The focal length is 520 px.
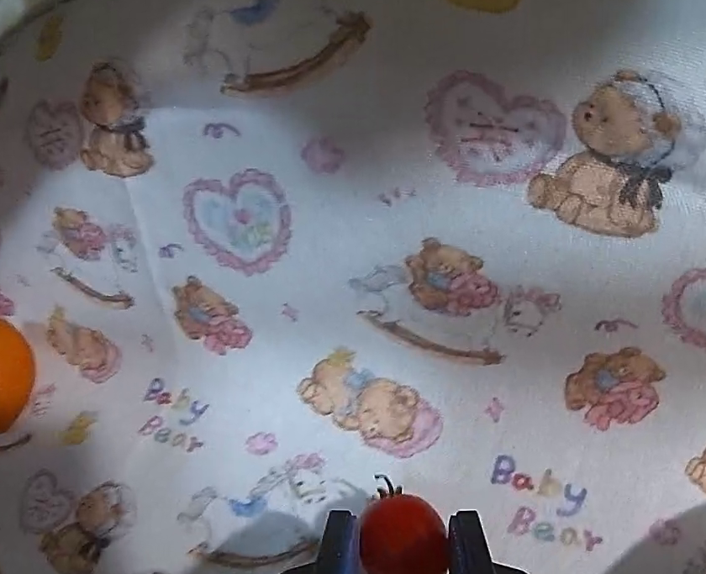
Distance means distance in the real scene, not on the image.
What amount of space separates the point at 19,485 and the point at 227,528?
94mm

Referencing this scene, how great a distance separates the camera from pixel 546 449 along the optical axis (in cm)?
14.3

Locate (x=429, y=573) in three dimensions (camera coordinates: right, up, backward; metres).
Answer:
(0.017, -0.064, -0.102)

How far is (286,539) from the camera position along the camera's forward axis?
134 millimetres

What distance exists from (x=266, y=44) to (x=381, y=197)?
46 millimetres

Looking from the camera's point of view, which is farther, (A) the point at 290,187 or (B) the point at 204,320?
(B) the point at 204,320

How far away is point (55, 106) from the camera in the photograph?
136 millimetres

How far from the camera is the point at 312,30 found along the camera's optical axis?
0.10 metres

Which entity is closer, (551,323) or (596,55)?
(596,55)

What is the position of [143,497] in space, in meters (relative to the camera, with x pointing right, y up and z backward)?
(-0.071, -0.066, -0.150)

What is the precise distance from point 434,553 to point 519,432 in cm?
5.8

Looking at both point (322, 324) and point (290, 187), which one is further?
point (322, 324)

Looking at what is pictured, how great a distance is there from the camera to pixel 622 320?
0.12 m

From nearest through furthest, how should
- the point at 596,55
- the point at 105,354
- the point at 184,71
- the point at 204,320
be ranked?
the point at 596,55
the point at 184,71
the point at 204,320
the point at 105,354

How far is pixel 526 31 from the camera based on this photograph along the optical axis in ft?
0.29

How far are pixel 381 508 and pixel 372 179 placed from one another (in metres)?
0.08

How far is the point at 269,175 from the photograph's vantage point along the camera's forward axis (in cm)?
12.9

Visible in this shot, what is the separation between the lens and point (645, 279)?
0.349 feet

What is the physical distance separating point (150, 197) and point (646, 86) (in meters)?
0.13

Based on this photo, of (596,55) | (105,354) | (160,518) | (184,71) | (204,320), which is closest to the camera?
(596,55)

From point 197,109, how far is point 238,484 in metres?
0.11

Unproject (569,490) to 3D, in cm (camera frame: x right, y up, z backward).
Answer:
(6.4, -5.9, -13.4)

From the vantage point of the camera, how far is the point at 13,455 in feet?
0.55
